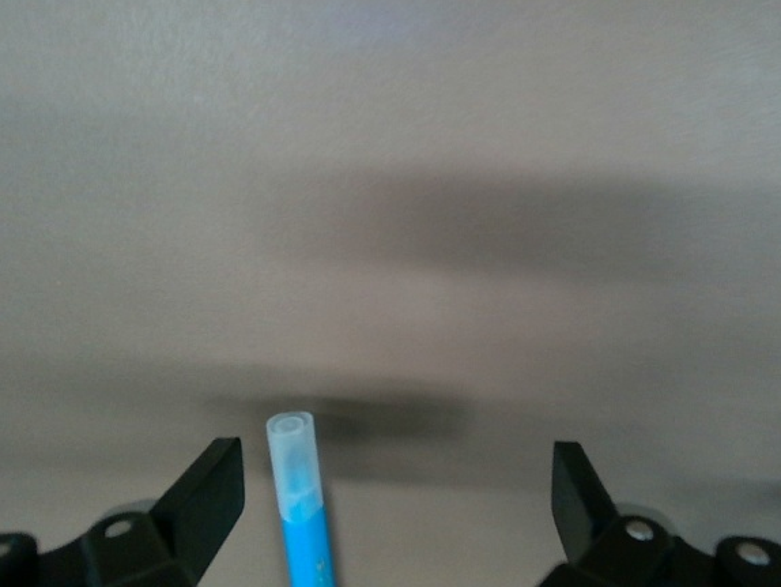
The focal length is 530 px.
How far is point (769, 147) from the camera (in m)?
0.167
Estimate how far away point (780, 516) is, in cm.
20.3
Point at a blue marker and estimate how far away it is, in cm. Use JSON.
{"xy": [291, 429], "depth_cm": 18.1}
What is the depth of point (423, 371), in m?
0.182
